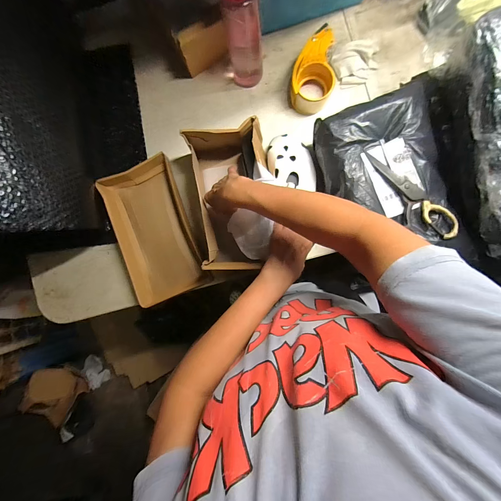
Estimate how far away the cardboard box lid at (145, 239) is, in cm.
55.8
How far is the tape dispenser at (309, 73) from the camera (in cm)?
52.8
